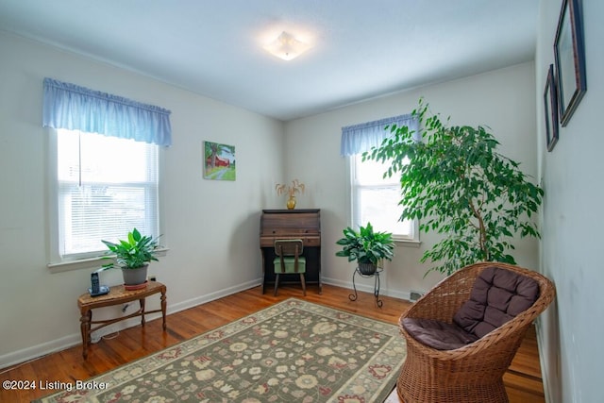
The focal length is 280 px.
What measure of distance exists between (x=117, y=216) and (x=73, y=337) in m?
1.16

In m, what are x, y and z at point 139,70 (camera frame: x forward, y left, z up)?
(2.95, 1.74, 1.40)

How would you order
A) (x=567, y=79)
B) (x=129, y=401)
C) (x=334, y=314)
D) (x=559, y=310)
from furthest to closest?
(x=334, y=314), (x=129, y=401), (x=559, y=310), (x=567, y=79)

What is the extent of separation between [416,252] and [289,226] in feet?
5.80

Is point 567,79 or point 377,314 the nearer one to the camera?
point 567,79

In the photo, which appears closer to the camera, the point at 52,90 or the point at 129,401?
the point at 129,401

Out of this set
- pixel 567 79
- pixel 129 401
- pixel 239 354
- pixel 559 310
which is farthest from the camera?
pixel 239 354

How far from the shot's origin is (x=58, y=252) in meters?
2.48

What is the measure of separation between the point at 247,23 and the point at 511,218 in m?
2.80

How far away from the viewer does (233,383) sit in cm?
194

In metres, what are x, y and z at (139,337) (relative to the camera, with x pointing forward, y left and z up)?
(2.67, 1.57, -1.31)

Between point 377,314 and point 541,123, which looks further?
point 377,314

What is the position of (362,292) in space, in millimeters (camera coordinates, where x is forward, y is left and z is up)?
(3918, -862, -1283)

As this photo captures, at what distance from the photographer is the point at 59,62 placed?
2.50 metres

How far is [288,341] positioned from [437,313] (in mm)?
1290

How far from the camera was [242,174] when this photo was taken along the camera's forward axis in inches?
162

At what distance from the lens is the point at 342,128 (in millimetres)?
4105

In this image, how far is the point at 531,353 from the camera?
7.59ft

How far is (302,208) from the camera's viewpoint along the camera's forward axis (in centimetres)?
459

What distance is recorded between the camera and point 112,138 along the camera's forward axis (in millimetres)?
2836

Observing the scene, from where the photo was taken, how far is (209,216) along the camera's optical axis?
3.68 metres

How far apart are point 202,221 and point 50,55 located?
2.14 meters

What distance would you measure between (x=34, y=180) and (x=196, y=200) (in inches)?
59.7
